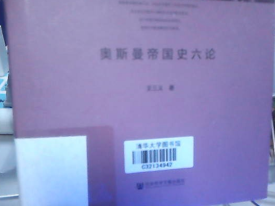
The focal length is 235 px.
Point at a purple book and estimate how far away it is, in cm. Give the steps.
Position in the image: (141, 98)
Endpoints: (13, 110), (271, 110)
Apparent span = 271 - 13 = 258 px
Physical span ~ 14.8 cm
Depth = focal length * physical span / apparent span = 235 * 14.8 / 258 = 13.5 cm
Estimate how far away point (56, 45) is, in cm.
11.6
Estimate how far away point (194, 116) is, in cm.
13.6
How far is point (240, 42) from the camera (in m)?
0.13
